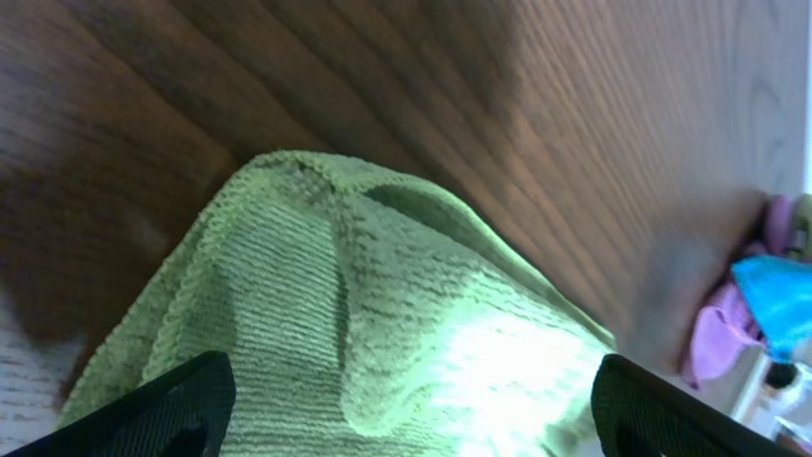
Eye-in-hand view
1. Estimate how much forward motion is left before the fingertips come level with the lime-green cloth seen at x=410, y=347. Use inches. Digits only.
0.6
